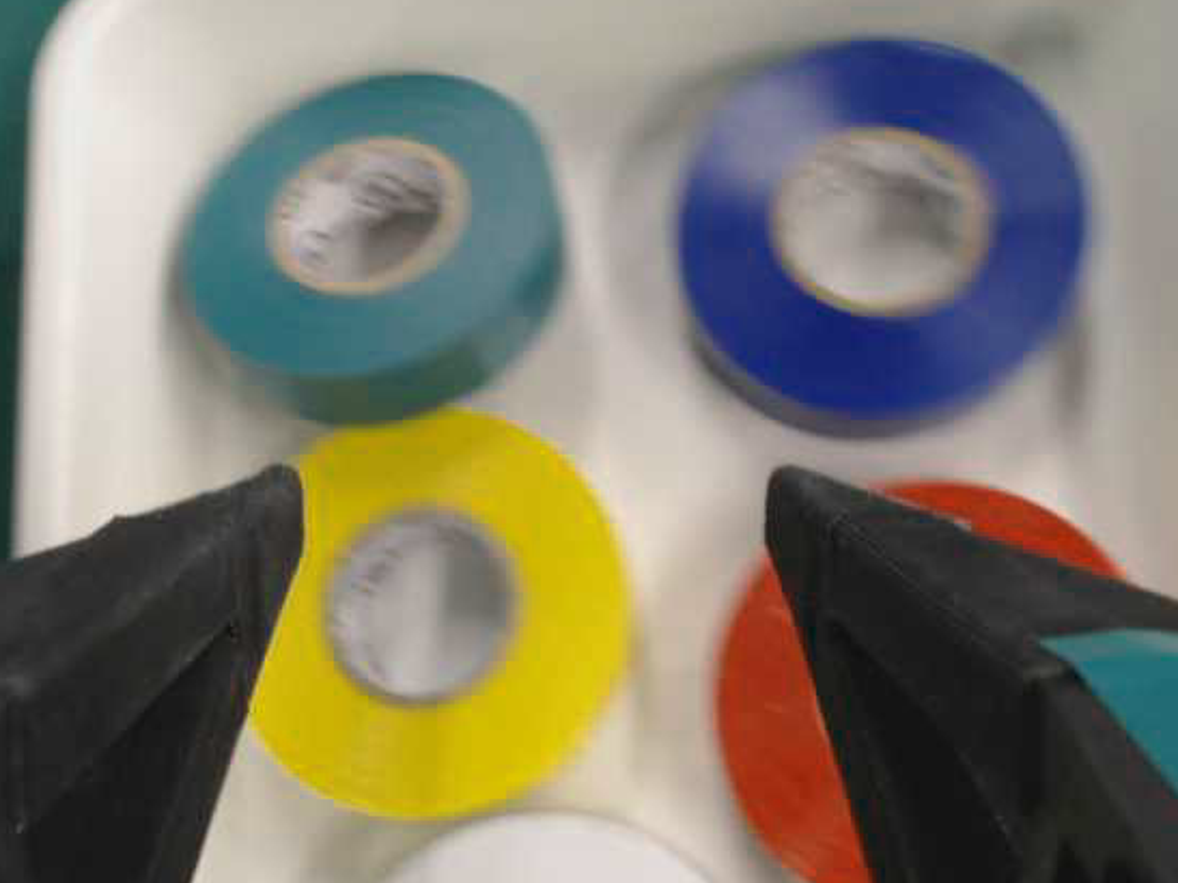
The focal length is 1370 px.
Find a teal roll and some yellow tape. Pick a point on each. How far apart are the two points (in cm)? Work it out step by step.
Teal roll: at (373, 248), depth ≈ 25.3 cm
Yellow tape: at (388, 757), depth ≈ 23.7 cm
Offset across the image ≈ 9.0 cm
Depth offset = 25.3 - 23.7 = 1.6 cm
Distance = √(offset across the image² + depth offset²) = √(9.0² + 1.6²) = 9.1 cm
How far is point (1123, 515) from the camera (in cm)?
24.4
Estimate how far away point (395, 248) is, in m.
0.254
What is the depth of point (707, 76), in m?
0.283
